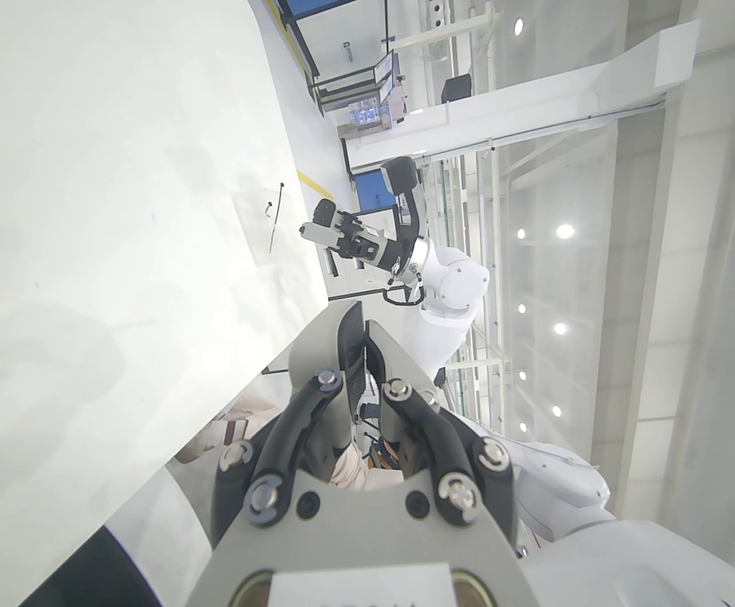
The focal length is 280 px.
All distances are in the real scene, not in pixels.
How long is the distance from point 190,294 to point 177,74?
0.23 m

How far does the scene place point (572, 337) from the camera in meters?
3.44

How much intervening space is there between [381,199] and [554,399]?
14.043 feet

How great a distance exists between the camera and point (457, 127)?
3.39 meters

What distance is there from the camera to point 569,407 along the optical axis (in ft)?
11.98

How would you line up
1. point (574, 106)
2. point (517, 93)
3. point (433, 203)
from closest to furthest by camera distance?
point (574, 106)
point (517, 93)
point (433, 203)

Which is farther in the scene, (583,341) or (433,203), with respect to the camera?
(433,203)

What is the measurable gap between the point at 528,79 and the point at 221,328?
185.23 inches

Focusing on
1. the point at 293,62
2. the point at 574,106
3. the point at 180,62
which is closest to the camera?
the point at 180,62

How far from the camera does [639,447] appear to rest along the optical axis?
9.108 feet

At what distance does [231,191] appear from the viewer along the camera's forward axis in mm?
324

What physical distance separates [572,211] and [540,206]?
1.715 feet

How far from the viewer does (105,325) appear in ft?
0.54

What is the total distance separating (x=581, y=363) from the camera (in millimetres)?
3375

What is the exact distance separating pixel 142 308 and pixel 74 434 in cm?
8.8

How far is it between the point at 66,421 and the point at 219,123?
1.155 ft

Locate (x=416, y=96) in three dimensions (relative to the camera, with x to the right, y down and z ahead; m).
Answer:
(0.817, -3.444, 3.950)

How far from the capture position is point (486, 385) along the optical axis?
523.1 cm

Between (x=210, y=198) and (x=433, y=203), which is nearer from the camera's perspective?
(x=210, y=198)

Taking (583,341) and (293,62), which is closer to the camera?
(293,62)

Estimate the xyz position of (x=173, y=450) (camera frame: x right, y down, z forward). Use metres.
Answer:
(-0.144, 0.097, 0.195)

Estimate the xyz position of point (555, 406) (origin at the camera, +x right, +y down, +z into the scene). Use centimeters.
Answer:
(292.0, 128.2, 392.2)

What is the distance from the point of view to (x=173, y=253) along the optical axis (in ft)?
0.74
